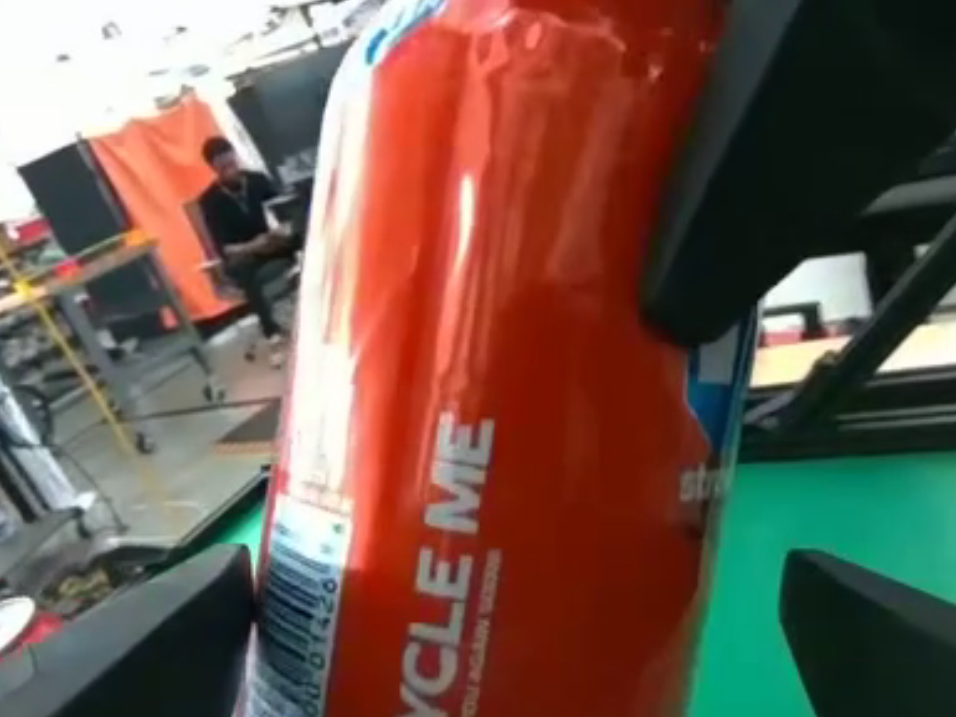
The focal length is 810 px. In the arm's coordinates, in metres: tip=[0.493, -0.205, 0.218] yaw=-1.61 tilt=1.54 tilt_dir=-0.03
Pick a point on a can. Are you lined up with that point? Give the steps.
Can: at (500, 435)
Going straight down, the gripper lands: below the picture
Gap right in the picture: about 0.004 m
Gap up in the picture: about -0.015 m, after correcting for the viewing angle (in raw pixels, the point is above the landing spot)
Picture right, in the arm's axes = (cos(yaw), sin(yaw)) = (cos(-1.61), sin(-1.61)) = (-0.039, -0.999)
Picture up, in the arm's axes = (-sin(yaw), cos(yaw)) = (0.999, -0.039)
Move = gap right * picture right + gap up * picture up = 0.004 * (-0.039, -0.999) + (-0.015) * (0.999, -0.039) = (-0.015, -0.003) m
New position = tip + move = (0.493, -0.205) + (-0.015, -0.003) = (0.478, -0.208) m
Length of the move = sqrt((-0.015)^2 + (-0.003)^2) = 0.015 m
Lined up (within 0.02 m)? 0.015 < 0.02, so yes
